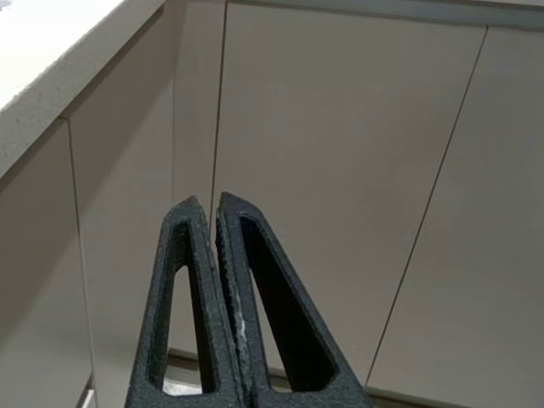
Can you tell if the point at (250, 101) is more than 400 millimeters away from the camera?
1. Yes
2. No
1.
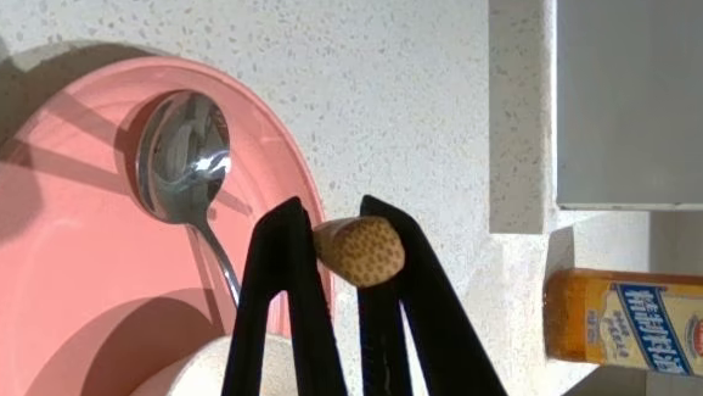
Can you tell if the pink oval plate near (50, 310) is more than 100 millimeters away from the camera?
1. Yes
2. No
1.
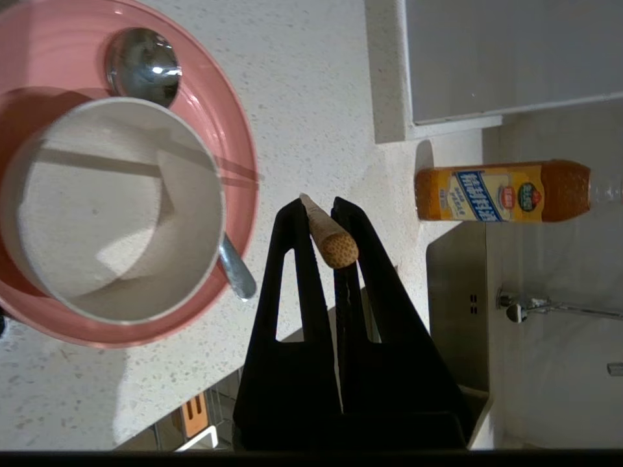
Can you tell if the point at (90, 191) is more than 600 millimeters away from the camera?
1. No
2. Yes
1.
